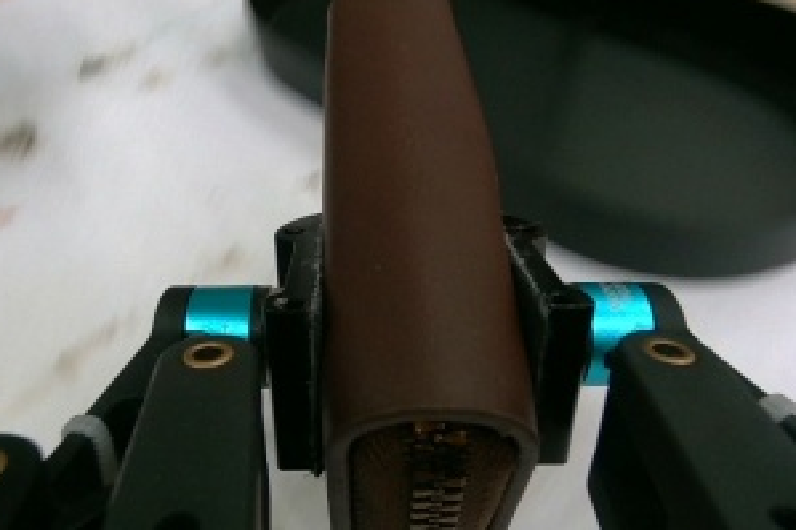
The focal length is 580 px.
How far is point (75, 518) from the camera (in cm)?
6.2
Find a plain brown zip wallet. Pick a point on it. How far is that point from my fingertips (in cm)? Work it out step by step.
Where the fingertips would meet: at (404, 329), depth ≈ 11.2 cm
Plain brown zip wallet: at (421, 307), depth ≈ 8.0 cm
Forward = object depth - fingertip depth = 8.0 - 11.2 = -3.2 cm
Right of the fingertips ≈ 0.0 cm
Down from the fingertips ≈ -0.5 cm
Total distance = √(forward² + right² + down²) = √((-3.2)² + 0.0² + (-0.5)²) = 3.2 cm
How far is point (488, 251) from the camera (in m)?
0.089
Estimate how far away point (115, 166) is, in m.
0.267
